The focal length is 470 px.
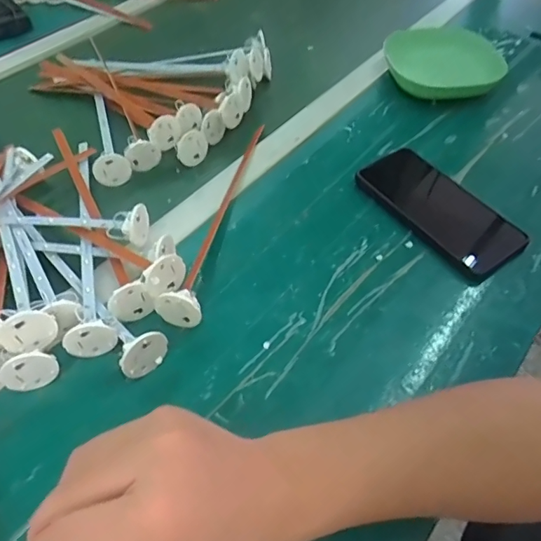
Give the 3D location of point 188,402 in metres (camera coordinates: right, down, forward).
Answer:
(-0.062, 0.099, 0.351)

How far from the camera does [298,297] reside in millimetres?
406

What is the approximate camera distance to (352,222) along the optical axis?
0.466m

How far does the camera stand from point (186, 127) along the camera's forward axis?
1.757ft

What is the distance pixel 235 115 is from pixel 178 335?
0.952ft

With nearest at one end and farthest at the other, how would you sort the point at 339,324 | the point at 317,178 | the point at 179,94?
the point at 339,324
the point at 317,178
the point at 179,94

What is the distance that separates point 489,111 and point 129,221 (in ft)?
1.572

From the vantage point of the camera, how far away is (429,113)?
578 millimetres

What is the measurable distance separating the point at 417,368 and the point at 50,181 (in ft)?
1.438

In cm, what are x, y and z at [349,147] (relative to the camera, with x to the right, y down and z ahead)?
(9.0, -14.0, 53.1)

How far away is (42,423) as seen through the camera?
34.5 centimetres

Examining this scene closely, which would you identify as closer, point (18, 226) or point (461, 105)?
point (18, 226)

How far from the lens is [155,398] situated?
13.97 inches

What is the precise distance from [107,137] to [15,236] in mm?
176

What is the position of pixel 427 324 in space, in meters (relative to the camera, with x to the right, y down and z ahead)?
(0.131, 0.045, 0.389)

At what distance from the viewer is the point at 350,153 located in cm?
52.0

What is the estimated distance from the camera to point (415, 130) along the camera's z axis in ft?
1.800

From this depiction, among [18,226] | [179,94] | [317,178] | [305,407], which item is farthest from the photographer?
[179,94]

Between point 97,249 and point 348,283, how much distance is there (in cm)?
22.9

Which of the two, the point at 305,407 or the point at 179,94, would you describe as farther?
the point at 179,94

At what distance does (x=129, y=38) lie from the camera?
2.544ft

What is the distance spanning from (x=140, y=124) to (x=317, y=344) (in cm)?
33.8

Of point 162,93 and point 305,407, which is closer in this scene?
point 305,407
